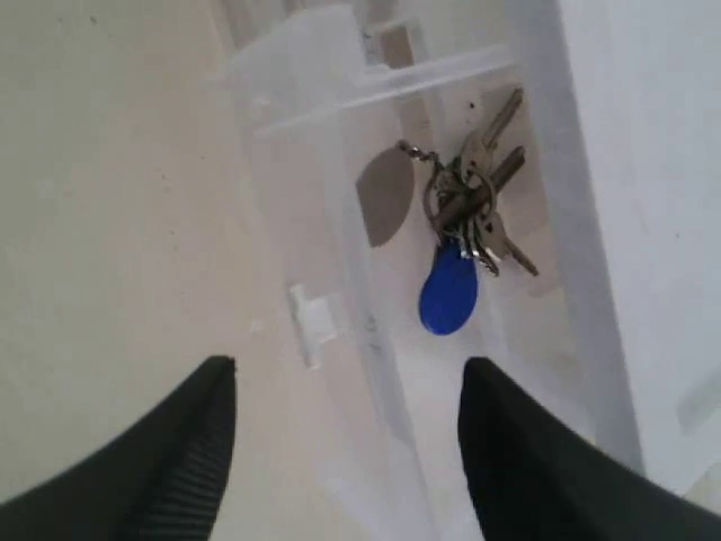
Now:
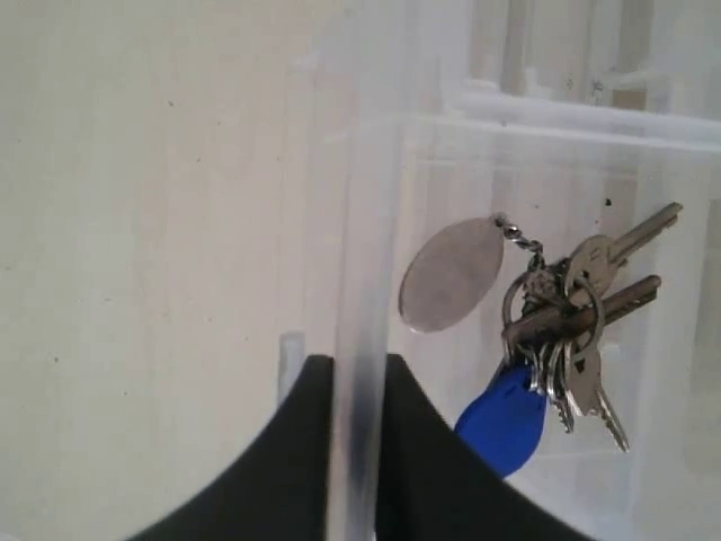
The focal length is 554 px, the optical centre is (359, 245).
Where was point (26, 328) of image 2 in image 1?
out of view
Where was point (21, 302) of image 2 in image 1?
out of view
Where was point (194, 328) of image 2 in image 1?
[32, 389]
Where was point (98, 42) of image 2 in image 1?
out of view
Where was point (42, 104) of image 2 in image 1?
out of view
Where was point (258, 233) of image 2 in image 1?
[63, 275]
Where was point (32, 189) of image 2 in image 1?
out of view
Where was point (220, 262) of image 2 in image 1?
[33, 317]
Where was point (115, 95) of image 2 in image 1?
out of view
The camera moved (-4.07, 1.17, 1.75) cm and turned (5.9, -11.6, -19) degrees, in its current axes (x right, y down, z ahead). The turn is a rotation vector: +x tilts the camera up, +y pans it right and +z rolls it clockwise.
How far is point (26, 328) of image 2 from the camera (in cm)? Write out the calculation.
Match in image 1: out of view, so can't triangulate
Estimated depth ≈ 26.5 cm
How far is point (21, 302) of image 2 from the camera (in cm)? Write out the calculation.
Match in image 1: out of view, so can't triangulate
Estimated depth ≈ 26.3 cm
